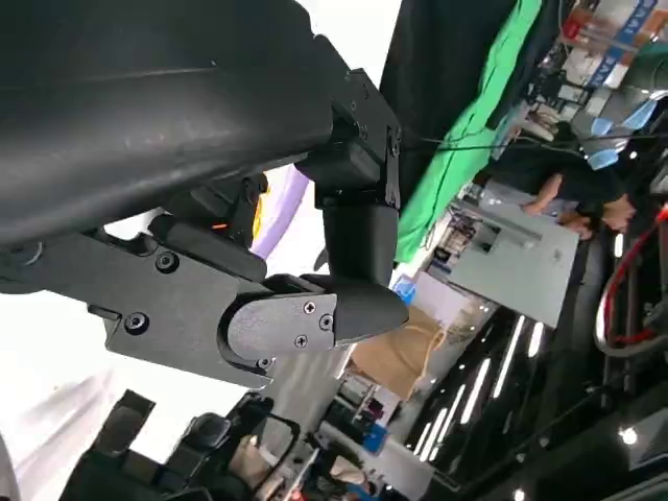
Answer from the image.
> Depth ordering question: the surface at [439, 149] in front of the plate located at [288, 204] relative to the camera?
Nope
> Measure how far the surface at [394, 73] and the plate located at [288, 204] are from each other.
30.8cm
> Using depth, how far is the surface at [6, 350] from the surface at [150, 381]?
19.5cm
> camera to the surface at [16, 308] distance pls
23.8cm
> From where this photo was taken, how far away is the surface at [6, 350]?
24.8cm
